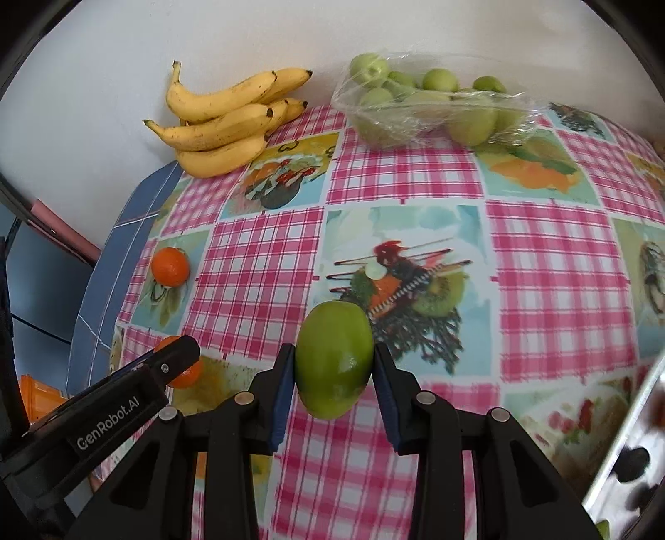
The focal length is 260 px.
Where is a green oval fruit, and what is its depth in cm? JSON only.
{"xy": [336, 342], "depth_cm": 10.2}
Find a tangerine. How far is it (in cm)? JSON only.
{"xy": [169, 265], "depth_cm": 20.3}
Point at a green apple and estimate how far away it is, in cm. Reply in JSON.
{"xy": [368, 68], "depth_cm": 17.9}
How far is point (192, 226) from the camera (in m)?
0.26
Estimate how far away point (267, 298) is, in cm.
18.3
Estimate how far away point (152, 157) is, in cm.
41.0
